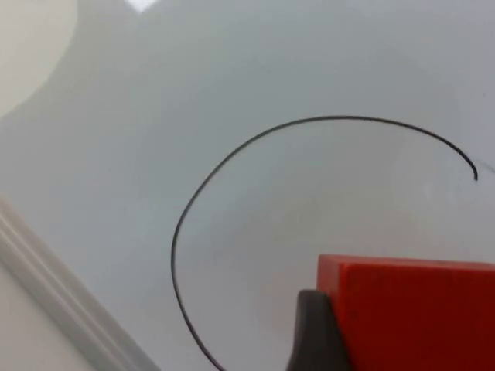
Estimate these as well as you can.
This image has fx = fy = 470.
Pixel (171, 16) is 0.00 m above the table.
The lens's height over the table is 0.19 m.
